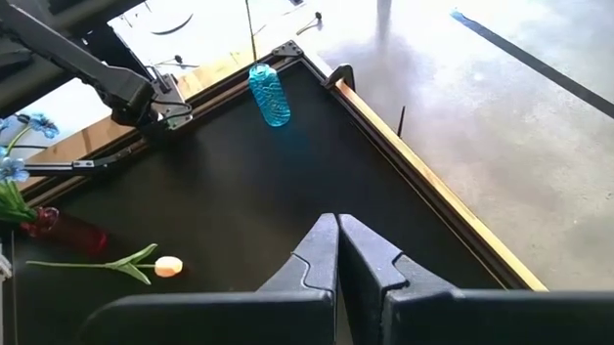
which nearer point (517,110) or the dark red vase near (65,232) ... The dark red vase near (65,232)
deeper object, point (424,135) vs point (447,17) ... Point (447,17)
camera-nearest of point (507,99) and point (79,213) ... Point (79,213)
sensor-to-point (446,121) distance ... 1.64 meters
